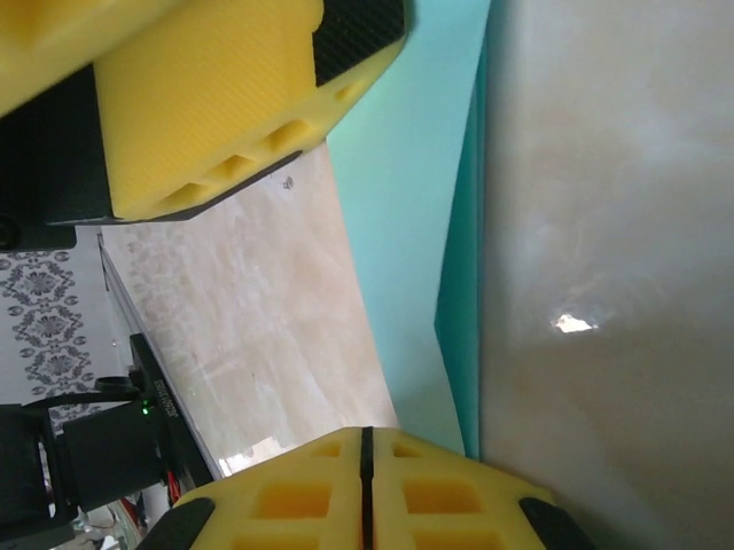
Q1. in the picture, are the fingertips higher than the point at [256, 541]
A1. Yes.

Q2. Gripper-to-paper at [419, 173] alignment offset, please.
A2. I'd say 0.8 cm to the right and 5.6 cm up.

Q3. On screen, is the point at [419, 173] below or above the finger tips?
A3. In the image, the point at [419, 173] is above the finger tips.

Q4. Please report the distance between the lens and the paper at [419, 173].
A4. About 7.5 cm.

